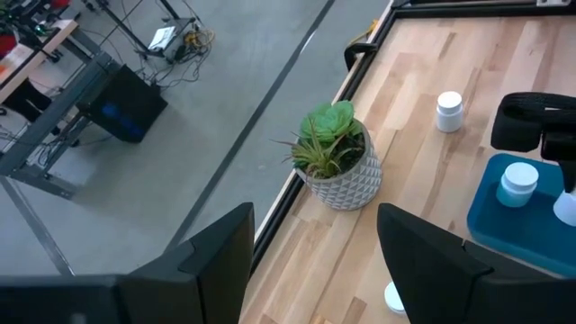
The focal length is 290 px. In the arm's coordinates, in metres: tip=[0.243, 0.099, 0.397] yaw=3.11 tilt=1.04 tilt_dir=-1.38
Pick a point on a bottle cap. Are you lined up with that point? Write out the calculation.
Bottle cap: at (520, 174)
Where the gripper would land if lowered straight down: below the picture
Offset right in the picture ~ 0.204 m
Offset up in the picture ~ 0.173 m
Picture right, in the arm's axes = (cos(yaw), sin(yaw)) = (cos(3.11), sin(3.11)) = (-1.000, 0.032)
Picture up, in the arm's axes = (-sin(yaw), cos(yaw)) = (-0.032, -1.000)
Move = offset right * picture right + offset up * picture up = 0.204 * (-1.000, 0.032) + 0.173 * (-0.032, -1.000) = (-0.210, -0.166) m
New position = tip + move = (0.243, 0.099) + (-0.210, -0.166) = (0.033, -0.067) m
Distance to move = sqrt((-0.210)**2 + (-0.166)**2) = 0.268 m
Lined up (within 0.02 m)? 0.268 >= 0.02, so no
